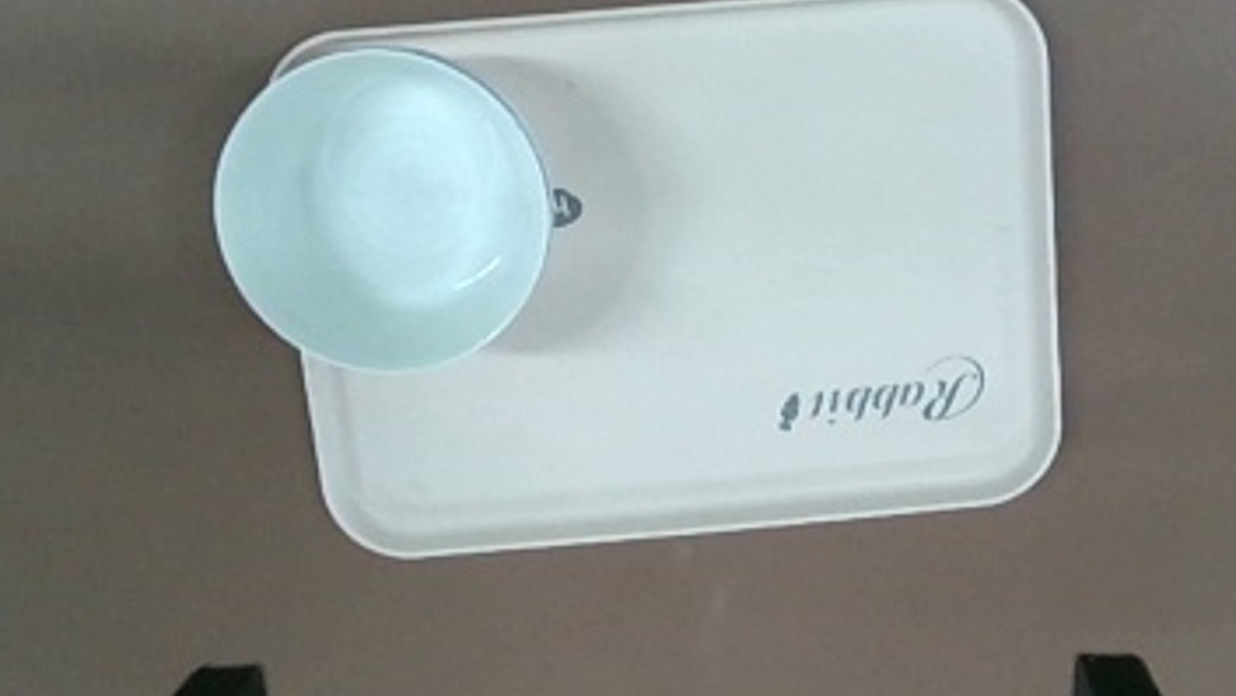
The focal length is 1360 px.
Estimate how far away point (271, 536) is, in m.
0.570
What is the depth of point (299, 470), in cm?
56.4
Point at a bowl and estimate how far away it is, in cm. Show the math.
Pixel: (376, 208)
Opposite edges: (215, 209), (558, 209)
Span in pixels = 558 − 215 = 343 px
Real span ≈ 12.3 cm
Depth = focal length × real span ÷ span in pixels = 1360 × 12.3 ÷ 343 = 48.8 cm
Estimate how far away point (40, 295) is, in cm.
54.5
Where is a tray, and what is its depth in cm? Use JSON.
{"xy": [789, 229], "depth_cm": 55.0}
